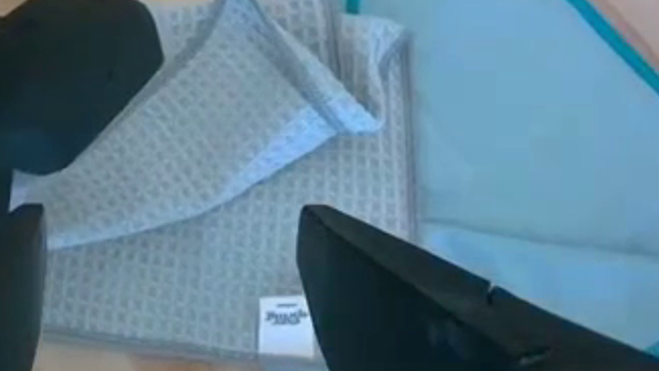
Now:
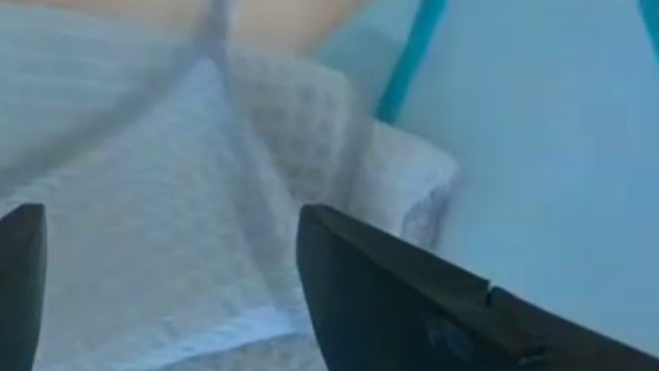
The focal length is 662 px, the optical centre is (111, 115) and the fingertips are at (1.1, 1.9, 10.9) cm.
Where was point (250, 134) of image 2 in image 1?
[274, 21]
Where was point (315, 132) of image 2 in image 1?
[305, 22]
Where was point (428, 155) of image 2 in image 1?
[381, 22]
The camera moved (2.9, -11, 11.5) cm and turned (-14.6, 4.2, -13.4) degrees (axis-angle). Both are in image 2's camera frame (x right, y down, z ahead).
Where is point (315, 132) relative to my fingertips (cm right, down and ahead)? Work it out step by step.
In image 1: (305, 22)
Lens distortion: small
With the camera's turn undone = (305, 22) rotated by (14.6, -4.2, 13.4) degrees = (301, -109)
Disparity in y = -109 - 132 = -241 px
Pixels from centre = -109 - 115 = -224 px
Depth = (focal length · move down - pixels from centre · move ahead) / disparity = (662 · (-11) - (-224) · 11.5) / (-241) = (-7282 - (-2576)) / (-241) = -4706 / (-241) = 19.5 cm
Right of the camera = (x - centre x) · depth / focal length = (315 - 111) · 19.5 / 662 = 6.0 cm
Down from the camera = (y - centre y) · depth / focal length = (132 - 115) · 19.5 / 662 = 0.5 cm
From the fingertips = (right, down, depth) - fingertips = (6.0, 0.5, 19.5) - (1.1, 1.9, 10.9) = (4.9, -1.4, 8.6) cm
Between the fingers? no
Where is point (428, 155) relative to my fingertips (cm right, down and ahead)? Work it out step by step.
In image 1: (381, 22)
Lens distortion: small
With the camera's turn undone = (381, 22) rotated by (14.6, -4.2, 13.4) degrees = (374, -90)
Disparity in y = -90 - 155 = -245 px
Pixels from centre = -90 - 115 = -205 px
Depth = (focal length · move down - pixels from centre · move ahead) / disparity = (662 · (-11) - (-205) · 11.5) / (-245) = (-7282 - (-2357.5)) / (-245) = -4924.5 / (-245) = 20.1 cm
Right of the camera = (x - centre x) · depth / focal length = (428 - 111) · 20.1 / 662 = 9.6 cm
Down from the camera = (y - centre y) · depth / focal length = (155 - 115) · 20.1 / 662 = 1.2 cm
From the fingertips = (right, down, depth) - fingertips = (9.6, 1.2, 20.1) - (1.1, 1.9, 10.9) = (8.5, -0.7, 9.2) cm
Between the fingers? no
